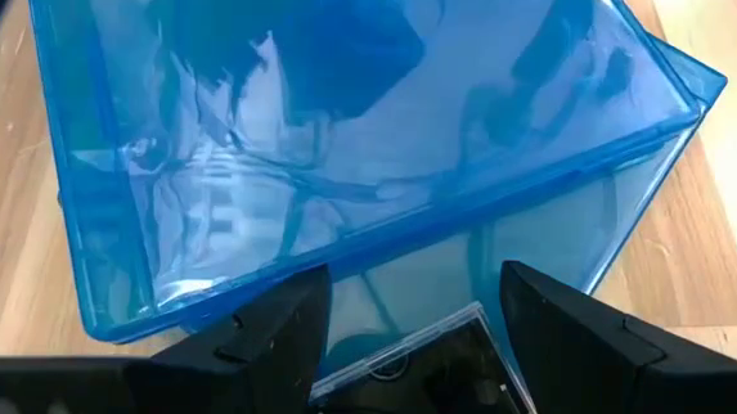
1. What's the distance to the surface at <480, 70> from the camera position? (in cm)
13.6 cm
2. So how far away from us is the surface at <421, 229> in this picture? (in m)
0.118 m
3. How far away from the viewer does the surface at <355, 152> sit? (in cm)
12.6 cm
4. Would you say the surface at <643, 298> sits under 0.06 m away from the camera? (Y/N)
N
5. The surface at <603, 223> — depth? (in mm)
129 mm
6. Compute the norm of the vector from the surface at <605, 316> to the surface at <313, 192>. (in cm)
7.9 cm
